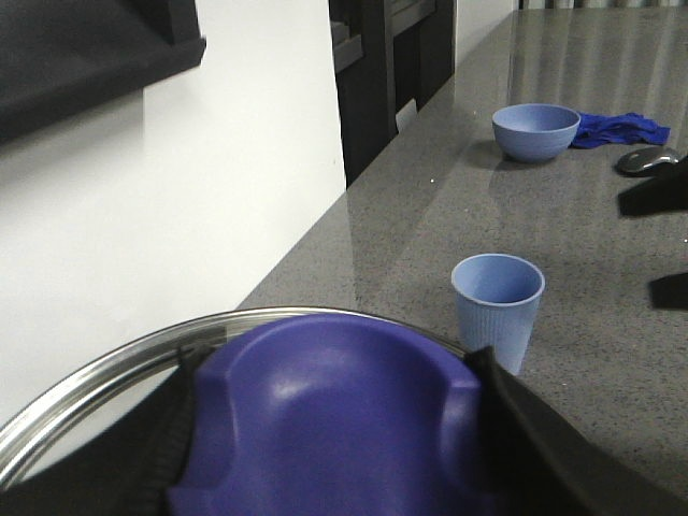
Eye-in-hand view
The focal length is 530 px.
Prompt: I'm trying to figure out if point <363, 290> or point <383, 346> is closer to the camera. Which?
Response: Point <383, 346>

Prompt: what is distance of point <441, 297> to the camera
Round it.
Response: 63cm

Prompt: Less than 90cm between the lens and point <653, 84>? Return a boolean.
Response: False

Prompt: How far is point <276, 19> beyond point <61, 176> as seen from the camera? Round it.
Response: 23cm

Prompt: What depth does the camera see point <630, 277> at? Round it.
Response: 63cm

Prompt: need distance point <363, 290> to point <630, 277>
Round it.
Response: 32cm

